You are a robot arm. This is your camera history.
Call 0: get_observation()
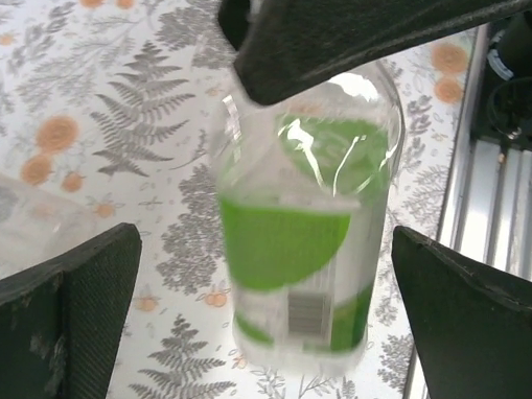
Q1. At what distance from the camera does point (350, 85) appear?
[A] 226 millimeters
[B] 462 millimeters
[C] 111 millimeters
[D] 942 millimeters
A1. [C] 111 millimeters

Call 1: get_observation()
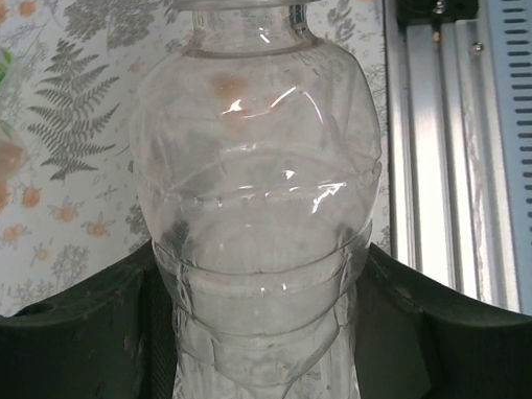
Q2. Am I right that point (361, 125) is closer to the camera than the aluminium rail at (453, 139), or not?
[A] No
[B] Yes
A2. [B] Yes

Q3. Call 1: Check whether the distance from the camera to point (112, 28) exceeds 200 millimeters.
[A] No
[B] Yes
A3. [B] Yes

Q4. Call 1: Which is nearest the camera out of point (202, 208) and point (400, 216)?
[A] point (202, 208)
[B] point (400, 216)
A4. [A] point (202, 208)

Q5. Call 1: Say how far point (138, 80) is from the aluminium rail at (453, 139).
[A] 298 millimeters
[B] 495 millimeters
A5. [A] 298 millimeters

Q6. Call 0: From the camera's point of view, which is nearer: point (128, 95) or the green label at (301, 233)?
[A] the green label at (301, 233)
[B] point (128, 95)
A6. [A] the green label at (301, 233)

